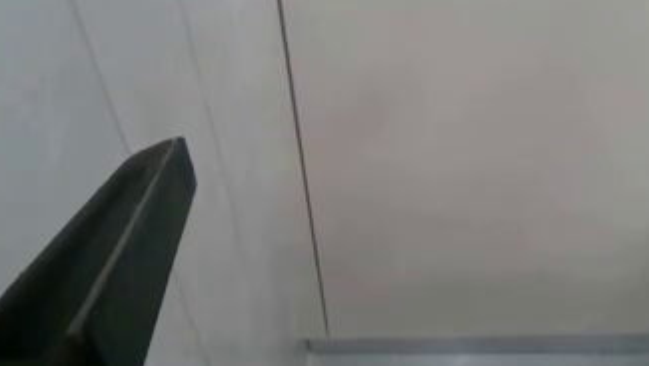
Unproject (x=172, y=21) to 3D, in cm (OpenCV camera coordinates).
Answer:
(-8.4, -9.1, 37.6)

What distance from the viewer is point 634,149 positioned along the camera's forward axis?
0.571m

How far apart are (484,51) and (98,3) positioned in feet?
1.041

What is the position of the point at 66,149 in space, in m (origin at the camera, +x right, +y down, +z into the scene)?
(-0.100, -0.013, 0.266)

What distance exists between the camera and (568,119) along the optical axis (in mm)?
553

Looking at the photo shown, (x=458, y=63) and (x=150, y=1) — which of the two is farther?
(x=458, y=63)

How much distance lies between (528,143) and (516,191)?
62 millimetres

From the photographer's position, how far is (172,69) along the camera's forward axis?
37.5cm

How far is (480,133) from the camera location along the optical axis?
572 mm

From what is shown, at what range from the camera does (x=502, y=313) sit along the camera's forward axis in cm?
75.3

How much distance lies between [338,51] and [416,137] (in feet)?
0.368

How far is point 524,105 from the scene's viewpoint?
1.795 ft

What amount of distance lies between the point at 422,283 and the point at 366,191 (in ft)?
0.509

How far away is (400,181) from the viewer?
0.621 meters

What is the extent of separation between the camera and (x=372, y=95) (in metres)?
0.551

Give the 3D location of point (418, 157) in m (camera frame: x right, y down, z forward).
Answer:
(0.088, -0.024, 0.597)

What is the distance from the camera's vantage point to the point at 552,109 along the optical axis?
54.6 centimetres

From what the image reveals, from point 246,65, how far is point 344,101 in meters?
0.087

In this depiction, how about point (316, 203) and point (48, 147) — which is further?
point (316, 203)

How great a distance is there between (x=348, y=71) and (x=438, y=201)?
0.569ft
